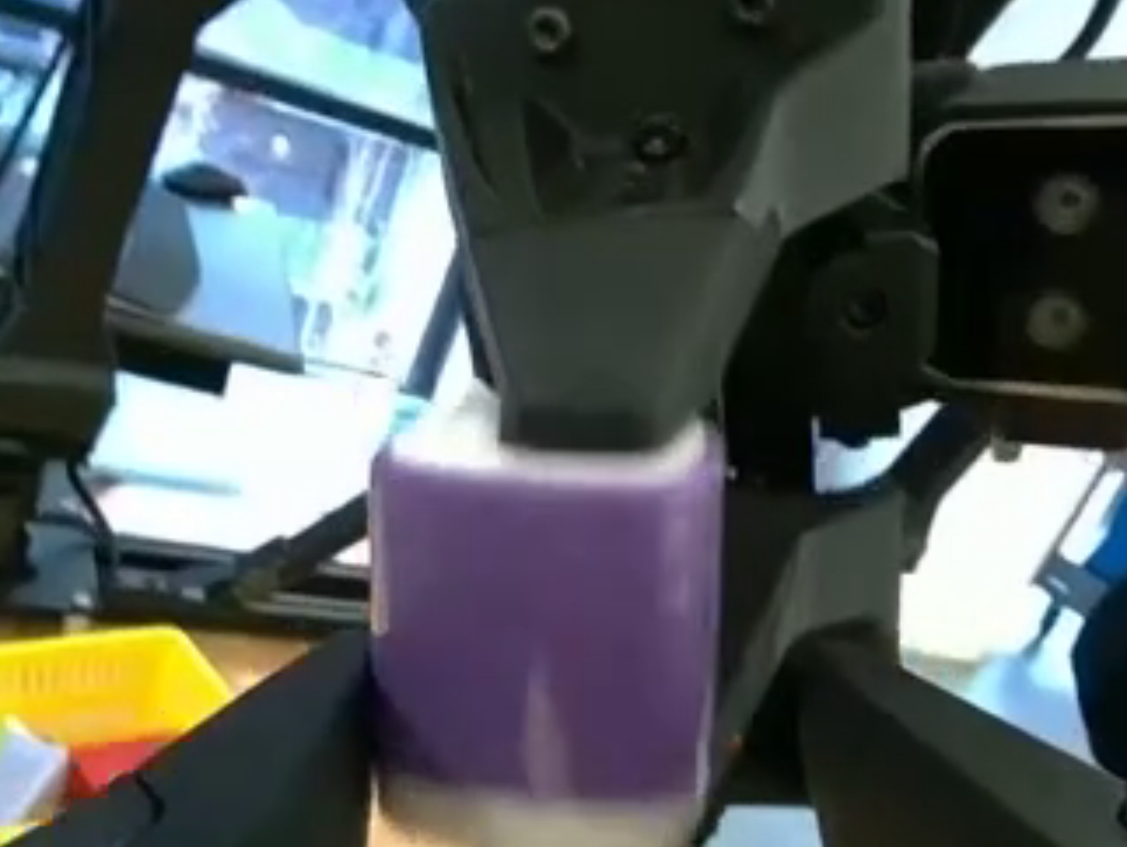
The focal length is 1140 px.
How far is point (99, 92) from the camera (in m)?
0.475
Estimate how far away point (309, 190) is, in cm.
352.3
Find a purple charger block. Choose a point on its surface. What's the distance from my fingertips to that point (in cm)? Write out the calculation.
Where the fingertips would meet: pixel (588, 685), depth ≈ 11.0 cm
Purple charger block: pixel (547, 551), depth ≈ 9.1 cm
Ahead = object depth - fingertip depth = 9.1 - 11.0 = -1.9 cm
Right of the fingertips ≈ -0.5 cm
Down from the fingertips ≈ -1.4 cm
Straight-line distance = sqrt(ahead^2 + right^2 + down^2) = sqrt((-1.9)^2 + (-0.5)^2 + (-1.4)^2) = 2.4 cm
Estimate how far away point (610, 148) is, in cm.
13.6
